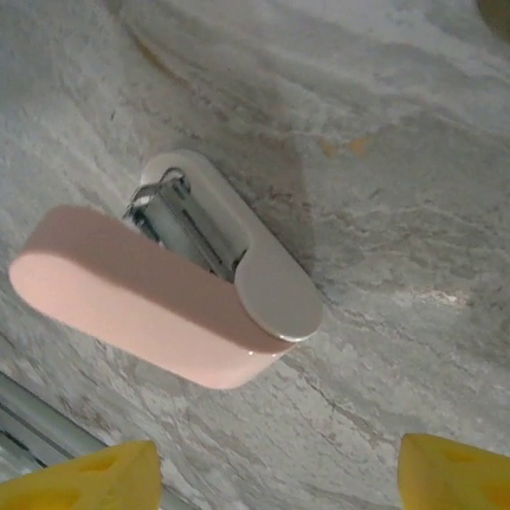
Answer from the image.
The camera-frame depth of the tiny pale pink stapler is 4 inches.
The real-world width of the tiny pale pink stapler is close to 2 inches.
